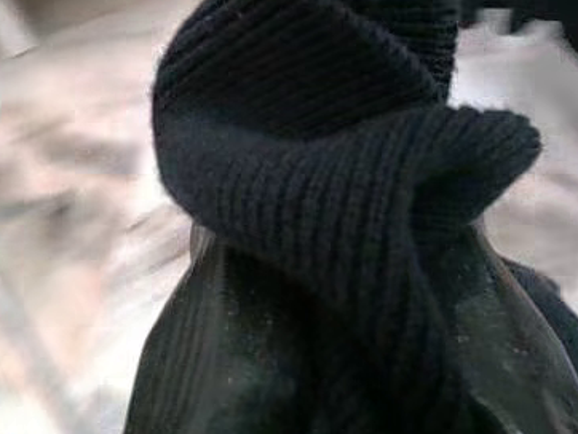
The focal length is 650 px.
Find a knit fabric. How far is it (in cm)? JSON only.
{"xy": [328, 99], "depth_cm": 7.1}
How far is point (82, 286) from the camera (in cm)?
88.9
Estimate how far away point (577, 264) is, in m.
0.825
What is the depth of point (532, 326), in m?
0.062
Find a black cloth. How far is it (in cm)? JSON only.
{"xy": [323, 356], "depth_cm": 5.9}
